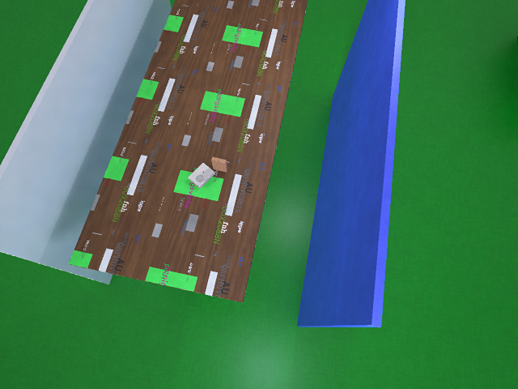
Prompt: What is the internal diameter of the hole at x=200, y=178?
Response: 1 inch

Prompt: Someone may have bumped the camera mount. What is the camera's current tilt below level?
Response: 69 degrees

